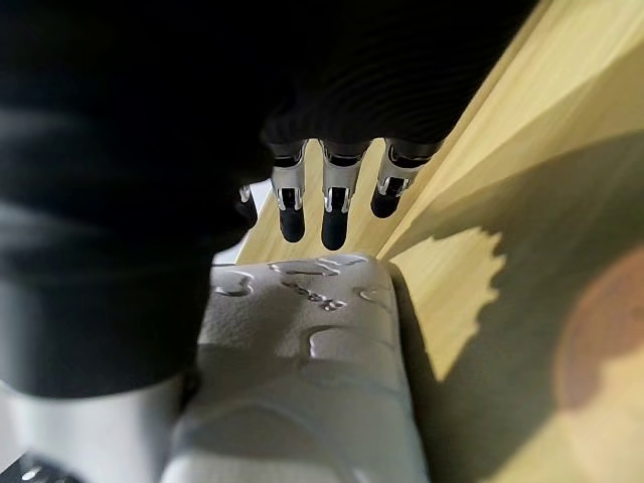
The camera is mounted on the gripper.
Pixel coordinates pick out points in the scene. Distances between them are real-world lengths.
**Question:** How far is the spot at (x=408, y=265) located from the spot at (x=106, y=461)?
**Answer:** 0.131 metres.

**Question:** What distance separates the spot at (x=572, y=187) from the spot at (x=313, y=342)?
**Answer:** 0.071 metres.

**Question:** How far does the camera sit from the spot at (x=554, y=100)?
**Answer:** 0.091 metres.

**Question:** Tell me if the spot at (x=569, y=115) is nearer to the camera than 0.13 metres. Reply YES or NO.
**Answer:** YES.

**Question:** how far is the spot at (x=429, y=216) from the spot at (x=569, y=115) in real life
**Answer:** 0.078 metres.

